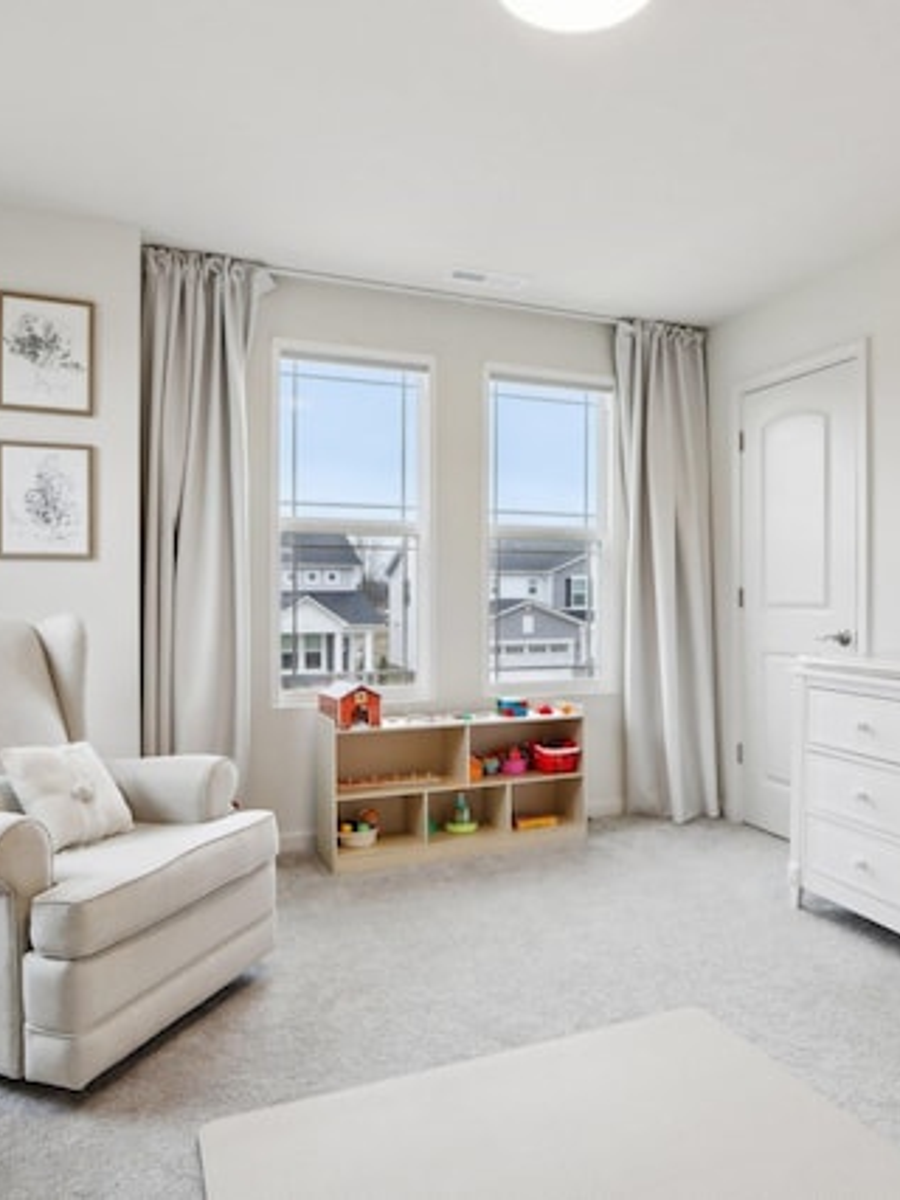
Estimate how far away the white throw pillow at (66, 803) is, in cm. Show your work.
Edge pixels: (41, 745), (91, 844)
Real size ≈ 28.7 cm
Size in the image = √((91 - 41)² + (844 - 745)²) = 111 px
Focal length ≈ 870 px
Depth = focal length × real size / size in the image = 870 × 28.7 / 111 = 224.9 cm
